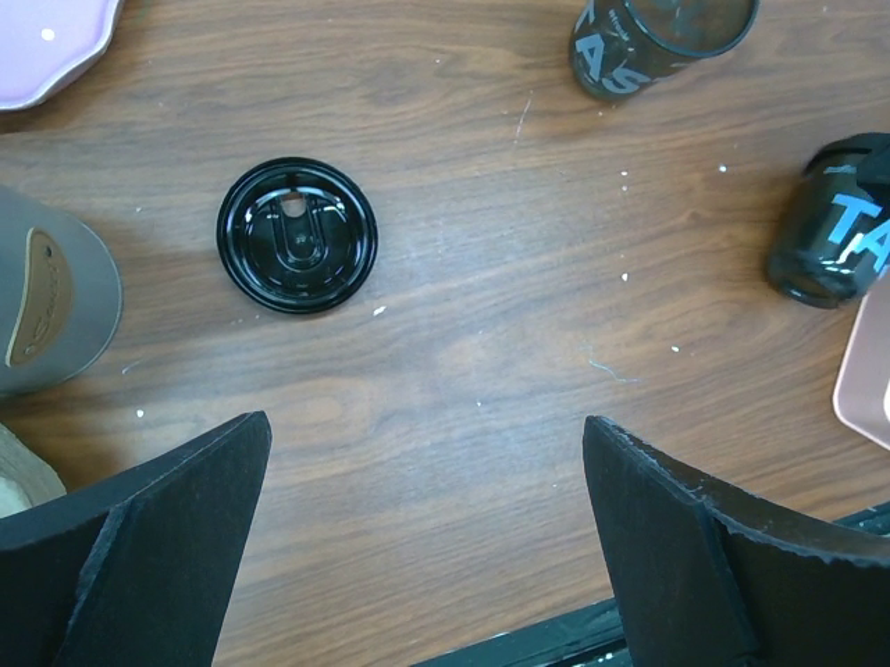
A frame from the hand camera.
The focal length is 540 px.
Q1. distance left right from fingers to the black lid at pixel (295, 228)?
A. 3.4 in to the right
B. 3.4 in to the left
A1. B

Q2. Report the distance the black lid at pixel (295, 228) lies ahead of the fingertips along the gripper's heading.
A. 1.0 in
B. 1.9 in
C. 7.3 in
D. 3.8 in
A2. C

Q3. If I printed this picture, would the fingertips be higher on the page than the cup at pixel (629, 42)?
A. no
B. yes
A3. A

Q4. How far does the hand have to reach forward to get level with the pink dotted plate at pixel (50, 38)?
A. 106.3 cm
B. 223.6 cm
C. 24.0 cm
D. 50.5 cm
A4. C

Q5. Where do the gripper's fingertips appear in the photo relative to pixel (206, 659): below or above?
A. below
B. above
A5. B

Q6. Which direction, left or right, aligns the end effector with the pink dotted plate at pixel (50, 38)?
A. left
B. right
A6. A

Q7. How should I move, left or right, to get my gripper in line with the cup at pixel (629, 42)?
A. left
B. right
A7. B

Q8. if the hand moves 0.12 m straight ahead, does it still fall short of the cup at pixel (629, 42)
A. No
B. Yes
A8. B

